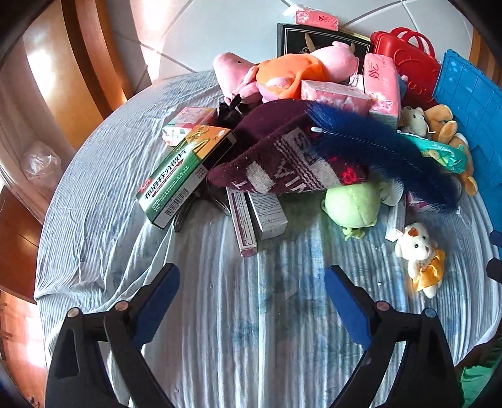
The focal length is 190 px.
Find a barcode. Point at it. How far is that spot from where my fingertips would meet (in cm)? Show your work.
Where the fingertips would meet: pixel (250, 263), depth: about 13.1 cm
Barcode: pixel (176, 200), depth: about 20.8 cm
Forward = object depth - fingertip depth = 20.8 - 13.1 = 7.7 cm
Right of the fingertips: about -8.4 cm
Down from the fingertips: about -4.9 cm
Total distance = sqrt(forward^2 + right^2 + down^2) = sqrt(7.7^2 + (-8.4)^2 + (-4.9)^2) = 12.4 cm
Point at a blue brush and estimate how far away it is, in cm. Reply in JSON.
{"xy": [358, 139], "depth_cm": 16.4}
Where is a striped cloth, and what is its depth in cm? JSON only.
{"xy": [250, 332], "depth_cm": 17.2}
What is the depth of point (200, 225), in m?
0.237
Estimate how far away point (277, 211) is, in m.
0.208
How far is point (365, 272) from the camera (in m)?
0.196
